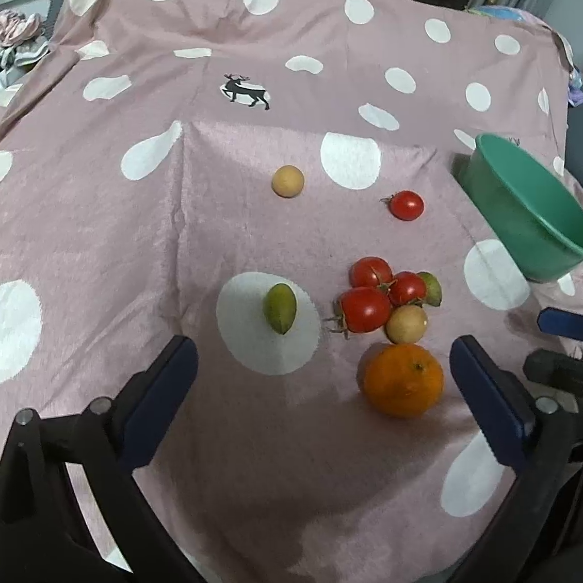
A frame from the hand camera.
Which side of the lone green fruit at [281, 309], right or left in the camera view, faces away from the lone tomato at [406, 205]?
left
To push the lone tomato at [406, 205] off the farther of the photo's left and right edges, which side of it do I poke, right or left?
right
